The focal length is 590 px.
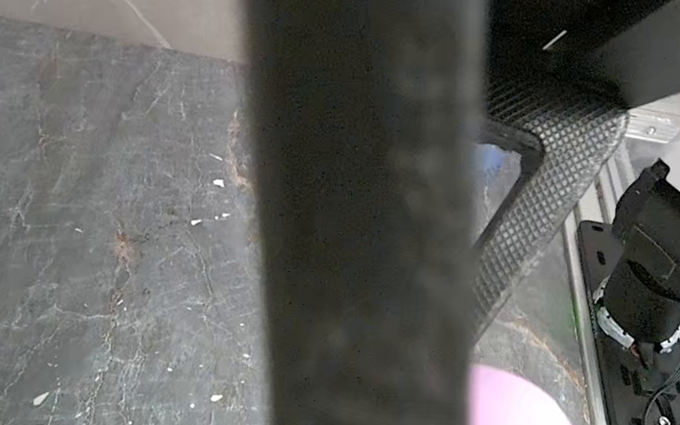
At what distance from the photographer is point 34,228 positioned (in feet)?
1.654

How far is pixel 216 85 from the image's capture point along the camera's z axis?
0.652 metres

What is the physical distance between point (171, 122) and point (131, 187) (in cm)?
9.0

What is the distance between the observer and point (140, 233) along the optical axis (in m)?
0.506

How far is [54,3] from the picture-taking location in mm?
745

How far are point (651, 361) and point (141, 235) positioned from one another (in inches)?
16.35

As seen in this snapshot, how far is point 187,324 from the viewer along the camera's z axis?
45.2 centimetres

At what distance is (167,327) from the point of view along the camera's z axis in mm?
450

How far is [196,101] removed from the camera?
63.0 centimetres

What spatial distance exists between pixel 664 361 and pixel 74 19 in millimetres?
733

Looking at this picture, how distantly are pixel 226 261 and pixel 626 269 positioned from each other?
0.315 meters

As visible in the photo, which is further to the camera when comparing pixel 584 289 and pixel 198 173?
pixel 198 173

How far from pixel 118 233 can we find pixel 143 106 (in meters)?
0.162

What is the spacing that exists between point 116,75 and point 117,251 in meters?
0.230

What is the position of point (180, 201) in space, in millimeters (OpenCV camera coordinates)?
(-132, -12, 533)

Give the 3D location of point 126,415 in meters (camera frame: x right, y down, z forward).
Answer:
(-0.131, 0.118, 0.406)

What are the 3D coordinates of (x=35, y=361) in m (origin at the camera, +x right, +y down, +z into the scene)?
(-0.195, 0.089, 0.428)

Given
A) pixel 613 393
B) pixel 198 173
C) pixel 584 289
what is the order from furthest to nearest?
pixel 198 173 → pixel 584 289 → pixel 613 393

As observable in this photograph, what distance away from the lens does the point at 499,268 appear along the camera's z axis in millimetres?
118

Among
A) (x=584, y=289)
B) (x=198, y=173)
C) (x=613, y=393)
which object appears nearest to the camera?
(x=613, y=393)

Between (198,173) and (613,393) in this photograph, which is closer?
(613,393)

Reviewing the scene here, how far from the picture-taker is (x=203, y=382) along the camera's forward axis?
422 millimetres

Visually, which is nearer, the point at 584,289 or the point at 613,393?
the point at 613,393
